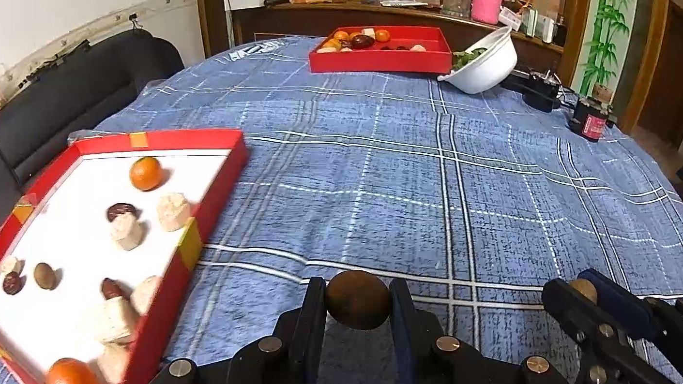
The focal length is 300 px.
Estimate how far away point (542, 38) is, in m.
0.564
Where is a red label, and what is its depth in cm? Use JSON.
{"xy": [590, 120], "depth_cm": 32.5}
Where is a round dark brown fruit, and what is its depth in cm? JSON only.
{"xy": [358, 300], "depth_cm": 10.6}
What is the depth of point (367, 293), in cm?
10.8
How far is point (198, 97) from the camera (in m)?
0.391
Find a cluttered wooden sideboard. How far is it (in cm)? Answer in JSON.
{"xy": [398, 14], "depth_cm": 69.6}
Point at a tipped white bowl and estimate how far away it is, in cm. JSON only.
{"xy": [488, 62], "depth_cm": 33.6}
